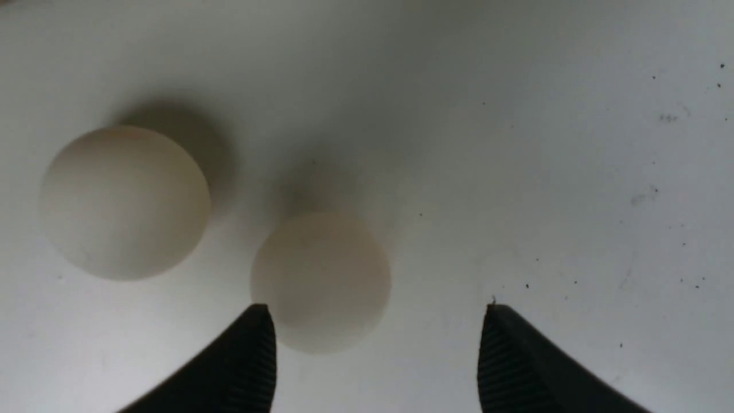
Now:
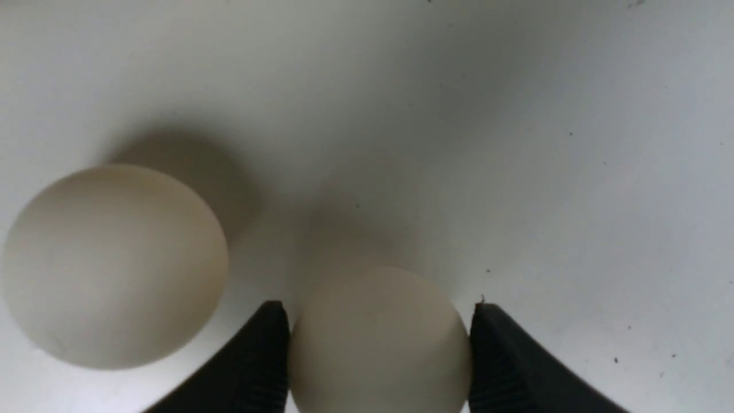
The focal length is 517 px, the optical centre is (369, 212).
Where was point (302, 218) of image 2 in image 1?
[270, 172]
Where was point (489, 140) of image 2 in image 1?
[421, 109]
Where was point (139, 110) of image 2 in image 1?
[137, 86]
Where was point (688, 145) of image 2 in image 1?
[585, 113]
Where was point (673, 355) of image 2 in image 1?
[574, 283]
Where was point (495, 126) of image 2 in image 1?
[426, 98]
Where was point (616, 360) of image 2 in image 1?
[527, 286]
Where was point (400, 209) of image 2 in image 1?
[349, 165]
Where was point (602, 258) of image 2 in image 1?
[515, 205]
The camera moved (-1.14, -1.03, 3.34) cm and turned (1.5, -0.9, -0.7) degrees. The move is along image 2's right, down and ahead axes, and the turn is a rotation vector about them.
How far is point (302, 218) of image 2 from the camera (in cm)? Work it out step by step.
Same point in image 1: (270, 172)
Lens distortion: small
Without the rotation = (270, 172) rotated by (-1.5, 0.9, 0.7) degrees = (279, 185)
Shift in y = 185 - 218 = -33 px
Pixels from centre = 185 - 212 = -27 px
Depth = (focal length * move down - pixels from centre * move ahead) / shift = (517 * (-1.03) - (-27) * 3.34) / (-33) = (-532.51 - (-90.18)) / (-33) = -442.33 / (-33) = 13.4 cm
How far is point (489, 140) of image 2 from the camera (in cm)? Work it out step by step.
Same point in image 1: (421, 109)
Lens distortion: small
Without the rotation = (421, 109) rotated by (-1.5, 0.9, 0.7) degrees = (430, 124)
Shift in x = 430 - 489 = -59 px
Pixels from centre = 430 - 369 = 61 px
Depth = (focal length * move right - pixels from centre * move ahead) / shift = (517 * (-1.14) - 61 * 3.34) / (-59) = (-589.38 - 203.74) / (-59) = -793.12 / (-59) = 13.4 cm
